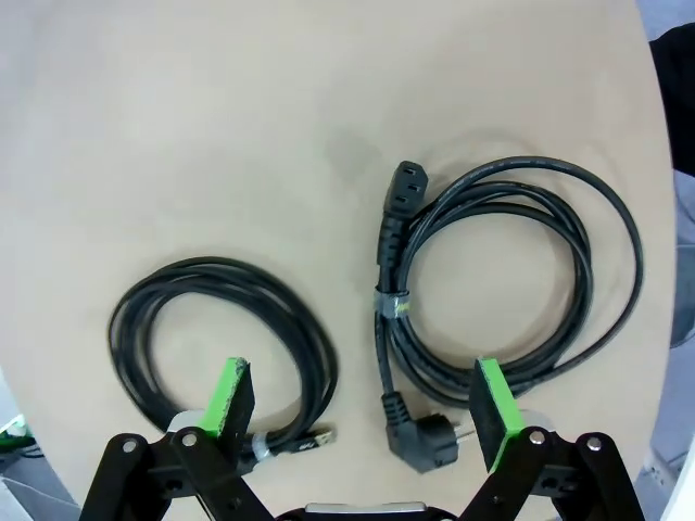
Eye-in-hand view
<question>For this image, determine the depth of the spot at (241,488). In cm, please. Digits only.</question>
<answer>7.5</answer>
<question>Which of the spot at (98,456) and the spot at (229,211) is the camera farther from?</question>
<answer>spot at (98,456)</answer>
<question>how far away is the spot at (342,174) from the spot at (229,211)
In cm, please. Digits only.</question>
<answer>7.0</answer>
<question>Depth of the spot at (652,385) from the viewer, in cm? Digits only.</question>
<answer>24.6</answer>
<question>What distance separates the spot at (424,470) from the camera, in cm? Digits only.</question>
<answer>23.1</answer>
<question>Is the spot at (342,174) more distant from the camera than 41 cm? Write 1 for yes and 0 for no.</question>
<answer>0</answer>
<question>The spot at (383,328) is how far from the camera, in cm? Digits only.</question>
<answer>22.7</answer>
